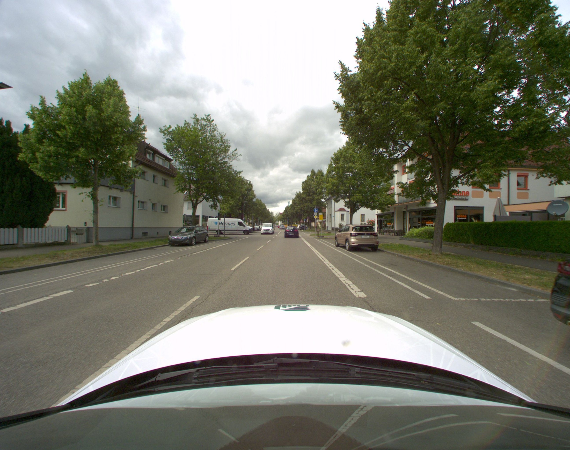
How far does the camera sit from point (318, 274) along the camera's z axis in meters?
6.53

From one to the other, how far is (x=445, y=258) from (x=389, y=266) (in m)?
2.92

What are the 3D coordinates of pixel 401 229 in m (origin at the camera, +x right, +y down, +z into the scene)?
(13.52, 0.69, 25.53)

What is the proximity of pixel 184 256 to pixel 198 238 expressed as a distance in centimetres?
758

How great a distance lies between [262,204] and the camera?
237 feet

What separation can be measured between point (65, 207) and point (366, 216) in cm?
4787

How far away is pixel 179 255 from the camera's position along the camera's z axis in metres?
10.9

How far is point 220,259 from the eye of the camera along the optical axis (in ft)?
31.1

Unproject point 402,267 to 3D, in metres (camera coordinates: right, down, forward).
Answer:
(4.00, 1.52, 7.54)

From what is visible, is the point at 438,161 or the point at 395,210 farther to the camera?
the point at 395,210

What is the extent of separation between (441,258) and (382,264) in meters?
2.70

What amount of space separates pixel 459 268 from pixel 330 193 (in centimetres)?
1760

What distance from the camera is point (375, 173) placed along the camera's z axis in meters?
12.4

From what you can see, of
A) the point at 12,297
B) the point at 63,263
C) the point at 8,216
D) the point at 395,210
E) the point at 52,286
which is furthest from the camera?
the point at 395,210

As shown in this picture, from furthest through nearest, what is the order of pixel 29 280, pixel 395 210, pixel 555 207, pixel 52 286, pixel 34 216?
pixel 395 210, pixel 555 207, pixel 34 216, pixel 29 280, pixel 52 286

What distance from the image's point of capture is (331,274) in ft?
21.4

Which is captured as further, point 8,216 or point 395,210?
point 395,210

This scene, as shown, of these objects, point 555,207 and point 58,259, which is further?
point 555,207

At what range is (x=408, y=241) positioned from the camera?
55.0 feet

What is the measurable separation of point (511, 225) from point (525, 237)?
759 mm

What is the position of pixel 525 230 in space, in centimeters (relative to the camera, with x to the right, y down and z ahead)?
(1022, 27, 924)

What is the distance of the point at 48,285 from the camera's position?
17.9ft

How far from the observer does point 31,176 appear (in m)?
11.5
